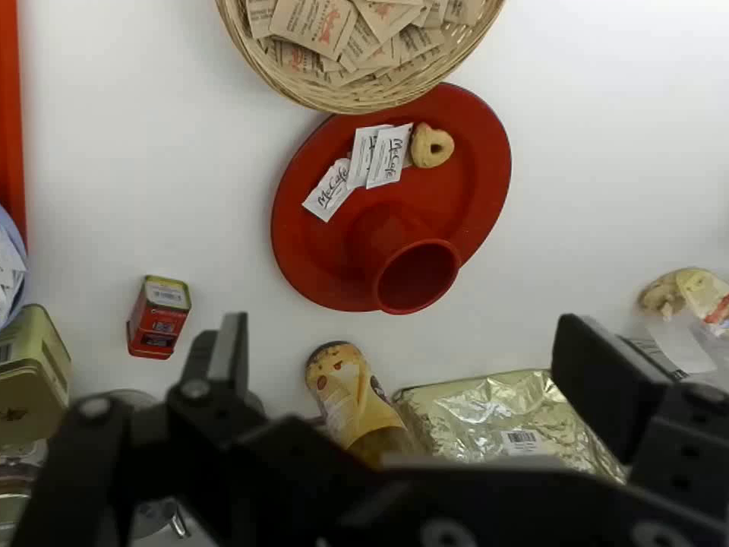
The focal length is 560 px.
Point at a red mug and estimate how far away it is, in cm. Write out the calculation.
Location: (414, 276)
Opposite edges: (376, 205), (430, 304)
Span in pixels = √((430 - 376)² + (304 - 205)²) = 113 px
Physical span ≈ 11.8 cm
Depth = focal length × physical span / span in pixels = 560 × 11.8 / 113 = 58.5 cm
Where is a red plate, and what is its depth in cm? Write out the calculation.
Location: (293, 221)
Opposite edges: (275, 254), (506, 133)
Span in pixels = √((506 - 275)² + (254 - 133)²) = 261 px
Physical span ≈ 26.5 cm
Depth = focal length × physical span / span in pixels = 560 × 26.5 / 261 = 56.9 cm
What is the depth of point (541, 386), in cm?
80.5
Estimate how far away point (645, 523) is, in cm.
7.4
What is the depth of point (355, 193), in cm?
56.5
